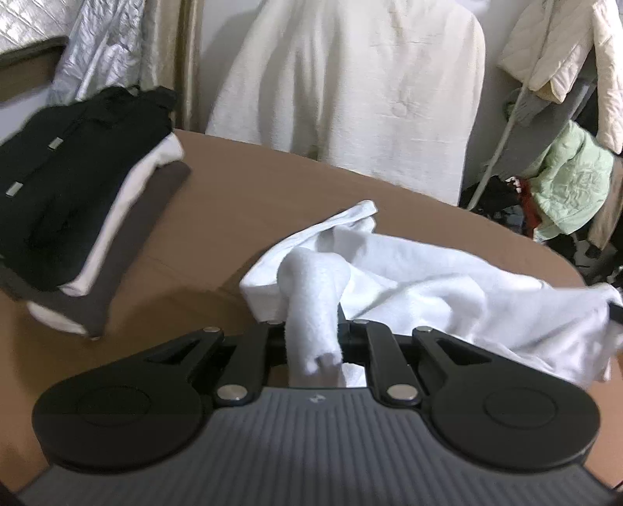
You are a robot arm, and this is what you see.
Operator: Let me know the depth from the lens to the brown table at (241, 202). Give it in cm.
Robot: It's about 45.8 cm away.
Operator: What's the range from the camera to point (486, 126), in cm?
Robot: The depth is 89.0 cm.
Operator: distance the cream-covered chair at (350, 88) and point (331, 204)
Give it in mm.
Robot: It's about 393 mm.
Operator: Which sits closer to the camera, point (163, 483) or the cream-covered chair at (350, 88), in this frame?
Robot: Point (163, 483) is the nearer one.
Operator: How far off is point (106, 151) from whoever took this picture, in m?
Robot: 0.243 m.
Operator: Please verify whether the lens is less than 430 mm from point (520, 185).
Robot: No.
